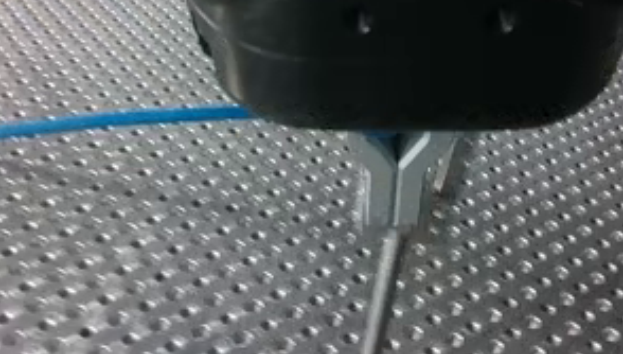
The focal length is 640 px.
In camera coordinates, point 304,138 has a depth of 44 cm.
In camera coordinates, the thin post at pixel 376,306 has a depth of 25 cm.
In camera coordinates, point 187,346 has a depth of 30 cm.
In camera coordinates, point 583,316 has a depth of 34 cm.
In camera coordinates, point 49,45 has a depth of 52 cm.
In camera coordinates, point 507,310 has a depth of 33 cm.
